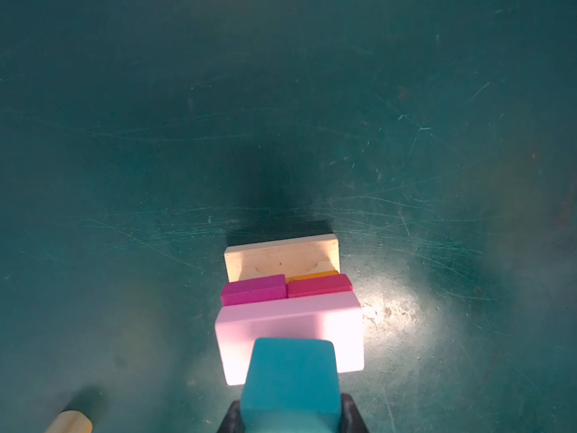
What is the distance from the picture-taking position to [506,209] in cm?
19.1

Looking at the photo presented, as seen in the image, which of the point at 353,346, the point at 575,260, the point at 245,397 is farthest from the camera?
the point at 575,260

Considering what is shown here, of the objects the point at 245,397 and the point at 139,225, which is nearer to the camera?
the point at 245,397

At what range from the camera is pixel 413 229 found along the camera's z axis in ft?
0.631

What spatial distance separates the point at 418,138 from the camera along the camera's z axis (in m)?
0.182

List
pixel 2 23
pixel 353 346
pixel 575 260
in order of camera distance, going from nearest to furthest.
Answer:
1. pixel 353 346
2. pixel 2 23
3. pixel 575 260

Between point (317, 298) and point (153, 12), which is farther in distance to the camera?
point (153, 12)

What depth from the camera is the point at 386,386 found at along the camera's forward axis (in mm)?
216

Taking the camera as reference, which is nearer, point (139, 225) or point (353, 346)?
point (353, 346)

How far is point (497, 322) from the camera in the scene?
0.207 metres

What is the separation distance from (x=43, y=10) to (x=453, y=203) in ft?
0.873

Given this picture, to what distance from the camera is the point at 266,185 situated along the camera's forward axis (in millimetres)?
184

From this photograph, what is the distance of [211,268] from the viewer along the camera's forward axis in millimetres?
193

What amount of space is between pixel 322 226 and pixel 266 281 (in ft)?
0.236

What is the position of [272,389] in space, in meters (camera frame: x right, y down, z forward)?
(-0.005, 0.051, 0.081)

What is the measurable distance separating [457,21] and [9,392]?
401 millimetres

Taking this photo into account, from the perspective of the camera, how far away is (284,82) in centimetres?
17.4

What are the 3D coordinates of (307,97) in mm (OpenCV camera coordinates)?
(11, -66, 176)

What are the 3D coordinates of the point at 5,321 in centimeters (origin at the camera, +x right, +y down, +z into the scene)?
(-21.1, 7.3, 19.5)

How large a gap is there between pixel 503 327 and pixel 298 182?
0.632ft

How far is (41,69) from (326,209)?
18.5cm

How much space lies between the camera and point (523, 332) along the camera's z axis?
209 mm

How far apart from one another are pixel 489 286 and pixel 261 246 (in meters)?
0.172
